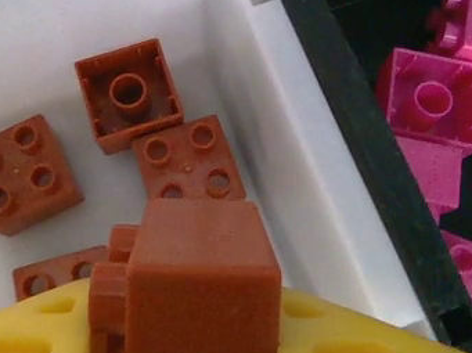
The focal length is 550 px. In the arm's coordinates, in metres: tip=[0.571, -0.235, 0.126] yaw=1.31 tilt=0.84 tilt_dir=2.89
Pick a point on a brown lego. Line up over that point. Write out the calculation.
Brown lego: pixel (202, 287)
Going straight down, the gripper lands at: (180, 311)
Error right in the picture ~ 0.003 m
Error up in the picture ~ 0.001 m
Picture right, in the arm's axes = (cos(yaw), sin(yaw)) = (cos(1.31), sin(1.31)) = (0.258, 0.966)
Picture up, in the arm's axes = (-sin(yaw), cos(yaw)) = (-0.966, 0.258)
Move = error right * picture right + error up * picture up = 0.003 * (0.258, 0.966) + 0.001 * (-0.966, 0.258) = (0.000, 0.003) m
Goal = tip + move = (0.571, -0.235) + (0.000, 0.003) = (0.571, -0.232) m
Distance to move = sqrt(0.000**2 + 0.003**2) = 0.003 m
Lined up before the move (within 0.02 m)? 0.003 < 0.02, so yes
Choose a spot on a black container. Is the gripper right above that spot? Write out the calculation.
Black container: pixel (348, 98)
Going straight down, the gripper lands at: (180, 311)
Error right in the picture ~ 0.041 m
Error up in the picture ~ 0.049 m
Picture right, in the arm's axes = (cos(yaw), sin(yaw)) = (cos(1.31), sin(1.31)) = (0.258, 0.966)
Picture up, in the arm's axes = (-sin(yaw), cos(yaw)) = (-0.966, 0.258)
Move = error right * picture right + error up * picture up = 0.041 * (0.258, 0.966) + 0.049 * (-0.966, 0.258) = (-0.037, 0.052) m
Goal = tip + move = (0.571, -0.235) + (-0.037, 0.052) = (0.534, -0.183) m
Distance to move = sqrt((-0.037)**2 + 0.052**2) = 0.064 m
Lined up (within 0.02 m)? 0.064 >= 0.02, so no
